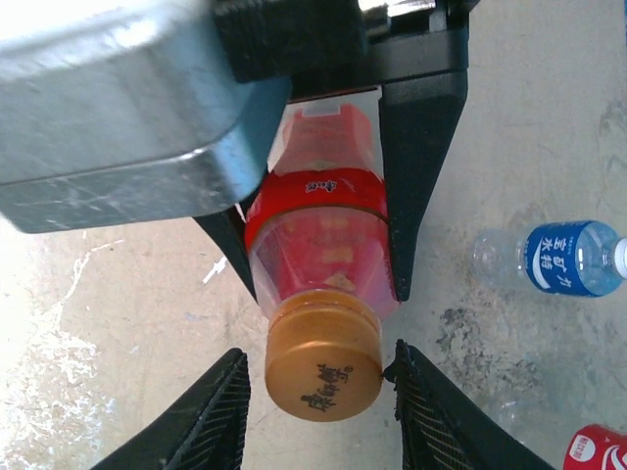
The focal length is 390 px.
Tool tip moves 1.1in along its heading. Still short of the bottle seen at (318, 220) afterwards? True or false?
True.
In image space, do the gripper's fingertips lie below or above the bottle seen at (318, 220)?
Below.
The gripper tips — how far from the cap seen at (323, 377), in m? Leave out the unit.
0.004
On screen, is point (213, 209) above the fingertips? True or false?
True.
